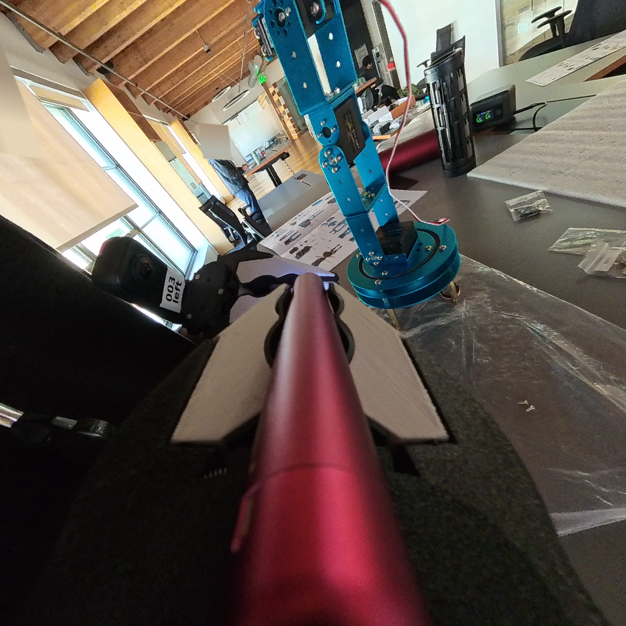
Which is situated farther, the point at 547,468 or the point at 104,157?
the point at 104,157

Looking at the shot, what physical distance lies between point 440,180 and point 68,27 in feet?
16.034

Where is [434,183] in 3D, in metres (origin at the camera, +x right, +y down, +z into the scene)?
(0.248, -0.265, 0.535)

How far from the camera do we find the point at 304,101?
0.654 ft

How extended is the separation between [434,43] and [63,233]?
655.6 centimetres

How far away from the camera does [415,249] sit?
287 millimetres

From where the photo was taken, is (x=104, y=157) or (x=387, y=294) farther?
(x=104, y=157)

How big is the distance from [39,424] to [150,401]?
21.1cm

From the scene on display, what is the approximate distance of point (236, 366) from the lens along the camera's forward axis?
83 millimetres

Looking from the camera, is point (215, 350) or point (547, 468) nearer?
point (215, 350)

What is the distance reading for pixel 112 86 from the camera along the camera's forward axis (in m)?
3.780

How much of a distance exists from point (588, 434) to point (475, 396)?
2.65 inches

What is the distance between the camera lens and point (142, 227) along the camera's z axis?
365.5cm

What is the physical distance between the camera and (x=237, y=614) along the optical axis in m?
0.037

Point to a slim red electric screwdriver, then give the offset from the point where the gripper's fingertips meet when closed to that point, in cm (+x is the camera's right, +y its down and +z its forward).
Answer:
(305, 456), offset (-0.1, 3.9, -10.8)

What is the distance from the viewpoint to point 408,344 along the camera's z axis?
0.301 ft

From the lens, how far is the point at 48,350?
0.637 ft

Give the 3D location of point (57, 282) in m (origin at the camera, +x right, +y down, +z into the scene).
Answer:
(-0.195, -0.023, 0.200)
